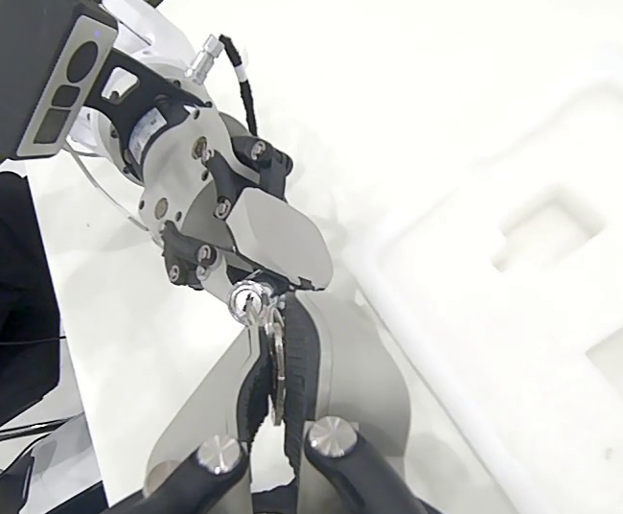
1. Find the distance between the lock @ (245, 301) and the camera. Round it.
around 0.20 meters
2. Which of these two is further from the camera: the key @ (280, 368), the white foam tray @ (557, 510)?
the white foam tray
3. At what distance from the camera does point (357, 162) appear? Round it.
around 0.38 meters
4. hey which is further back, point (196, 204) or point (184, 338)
point (184, 338)
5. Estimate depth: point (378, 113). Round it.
around 0.39 meters
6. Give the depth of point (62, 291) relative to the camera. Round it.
around 0.48 meters
